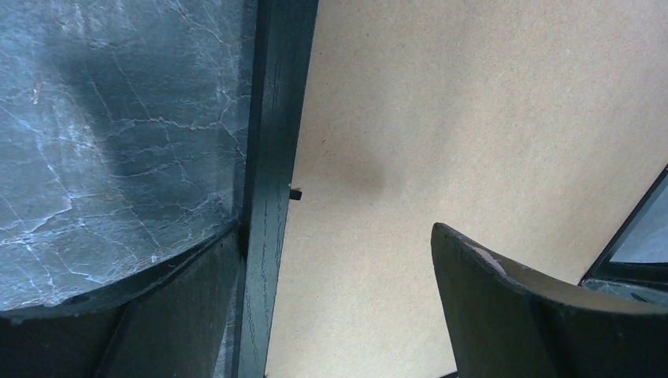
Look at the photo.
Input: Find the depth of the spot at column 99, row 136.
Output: The camera depth at the spot at column 99, row 136 is 10.9 centimetres.
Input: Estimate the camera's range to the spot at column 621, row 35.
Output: The camera sees the spot at column 621, row 35 at a depth of 18.3 centimetres.
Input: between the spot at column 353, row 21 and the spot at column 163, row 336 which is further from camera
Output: Between the spot at column 353, row 21 and the spot at column 163, row 336, the more distant from the lens is the spot at column 353, row 21.
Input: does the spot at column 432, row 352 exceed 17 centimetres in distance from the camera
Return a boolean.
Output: true
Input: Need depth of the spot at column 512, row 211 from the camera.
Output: The distance between the lens and the spot at column 512, row 211 is 23.1 centimetres.
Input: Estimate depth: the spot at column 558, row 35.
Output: Relative to the camera, the spot at column 558, row 35 sits at a depth of 16.4 centimetres.
